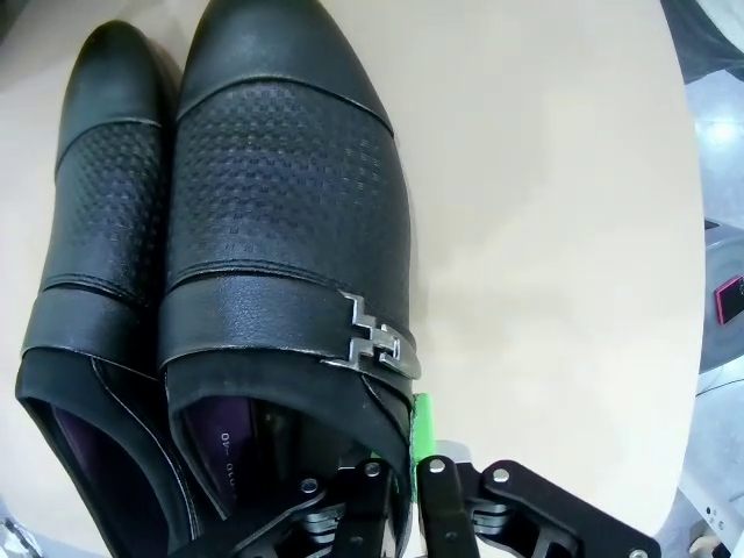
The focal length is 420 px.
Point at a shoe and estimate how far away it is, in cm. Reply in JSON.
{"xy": [287, 258], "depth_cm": 11.9}
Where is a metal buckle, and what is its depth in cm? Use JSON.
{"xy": [396, 353], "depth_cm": 11.9}
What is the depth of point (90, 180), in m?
0.14
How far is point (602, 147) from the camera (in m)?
0.17
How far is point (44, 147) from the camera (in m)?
0.20
